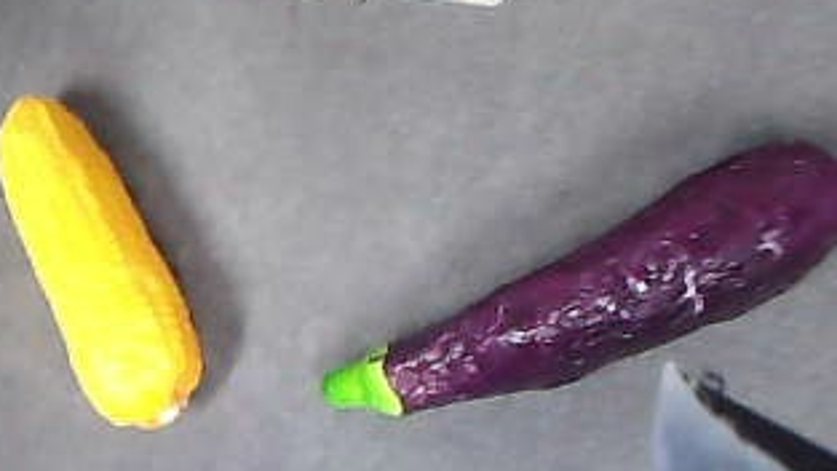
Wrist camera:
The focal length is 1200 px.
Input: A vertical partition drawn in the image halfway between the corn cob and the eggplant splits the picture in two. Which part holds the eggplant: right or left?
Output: right
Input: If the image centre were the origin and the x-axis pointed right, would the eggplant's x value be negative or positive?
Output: positive
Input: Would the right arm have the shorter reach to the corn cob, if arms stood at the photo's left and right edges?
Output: no
